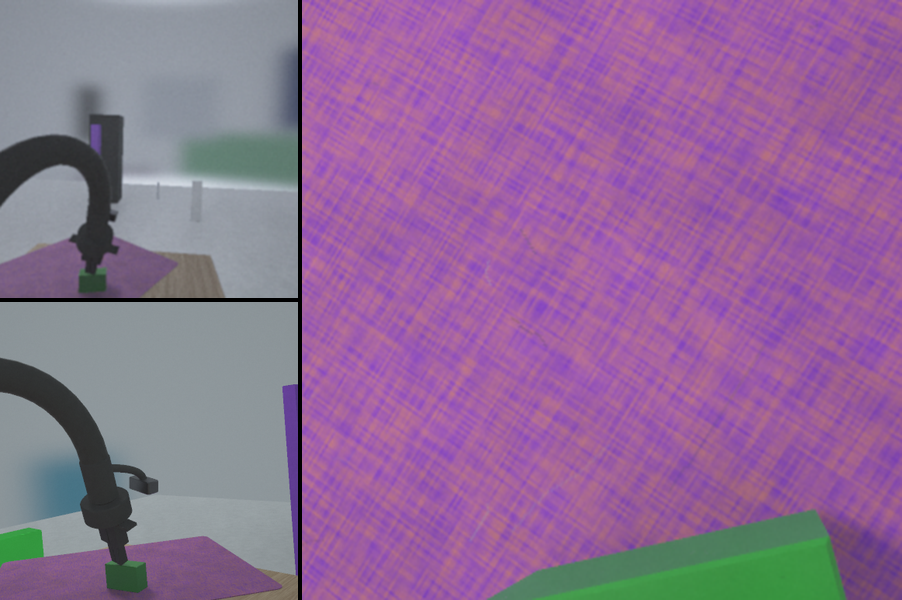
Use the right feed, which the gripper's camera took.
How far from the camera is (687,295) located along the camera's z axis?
0.17m

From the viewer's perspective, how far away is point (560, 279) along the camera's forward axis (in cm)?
18.2

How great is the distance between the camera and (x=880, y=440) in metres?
0.16

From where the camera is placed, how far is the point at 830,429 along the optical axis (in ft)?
0.52

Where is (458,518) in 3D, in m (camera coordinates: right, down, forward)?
(-0.037, 0.056, 0.177)

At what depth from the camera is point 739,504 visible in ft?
0.53

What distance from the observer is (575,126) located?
18.9cm

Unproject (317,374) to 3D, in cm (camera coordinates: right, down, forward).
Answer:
(-7.7, 2.0, 19.4)

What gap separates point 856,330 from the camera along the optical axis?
16.2cm

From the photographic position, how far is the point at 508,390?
0.592 ft

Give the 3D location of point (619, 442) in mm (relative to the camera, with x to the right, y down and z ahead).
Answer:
(4, 35, 171)

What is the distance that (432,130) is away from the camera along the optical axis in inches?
7.83
